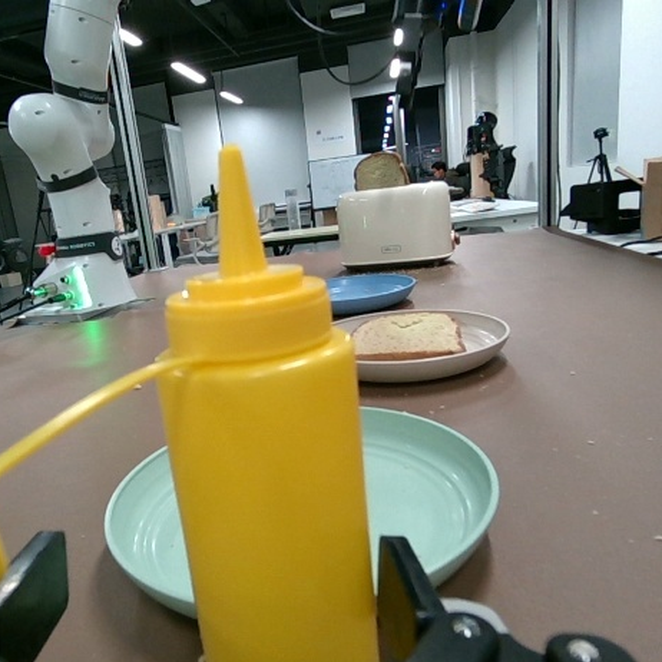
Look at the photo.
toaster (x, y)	(x=394, y=221)
